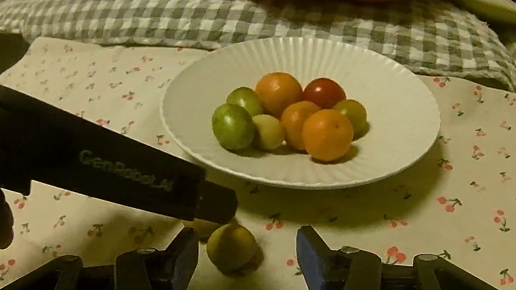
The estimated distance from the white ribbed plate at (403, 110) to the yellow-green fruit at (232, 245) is 17 cm.
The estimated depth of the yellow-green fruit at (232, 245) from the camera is 18 cm.
